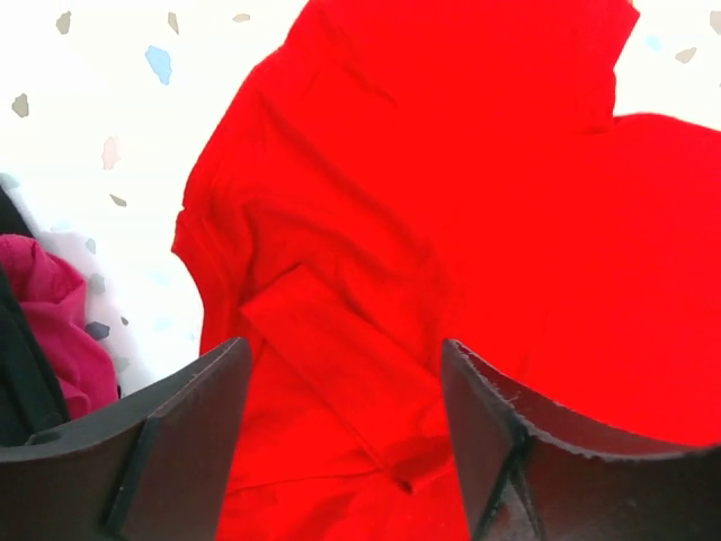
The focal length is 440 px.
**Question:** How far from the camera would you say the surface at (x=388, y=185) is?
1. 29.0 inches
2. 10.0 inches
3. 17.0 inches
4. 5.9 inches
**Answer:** 2

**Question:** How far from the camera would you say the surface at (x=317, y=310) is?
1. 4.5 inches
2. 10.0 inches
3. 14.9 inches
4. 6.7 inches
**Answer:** 2

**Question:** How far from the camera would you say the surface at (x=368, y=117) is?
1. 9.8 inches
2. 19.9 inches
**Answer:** 1

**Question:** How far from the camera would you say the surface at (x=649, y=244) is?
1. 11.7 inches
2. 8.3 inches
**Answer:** 1

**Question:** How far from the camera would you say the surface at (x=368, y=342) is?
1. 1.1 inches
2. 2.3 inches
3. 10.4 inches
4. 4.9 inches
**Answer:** 3

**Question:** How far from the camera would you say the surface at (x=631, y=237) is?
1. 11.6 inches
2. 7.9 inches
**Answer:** 1

